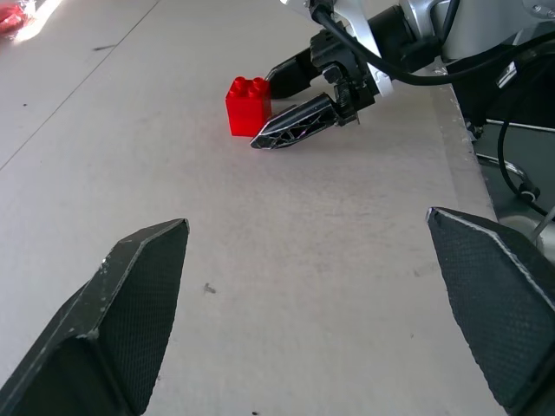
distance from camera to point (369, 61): 8.3in.
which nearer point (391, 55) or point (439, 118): Point (391, 55).
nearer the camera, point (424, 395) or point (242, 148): Point (424, 395).
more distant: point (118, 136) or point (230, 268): Point (118, 136).
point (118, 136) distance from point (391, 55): 9.6in.
